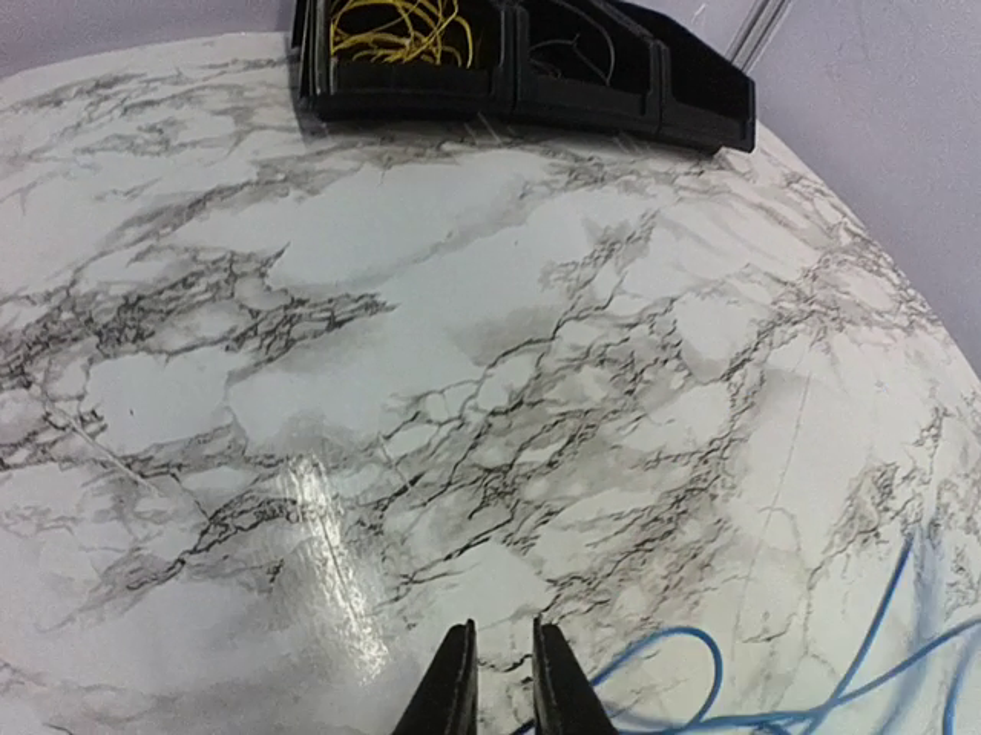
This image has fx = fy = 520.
### How far is the black three-compartment bin near <587, 65> from where the fingertips are? Reply in plain English.
Distance is 41.0 cm.

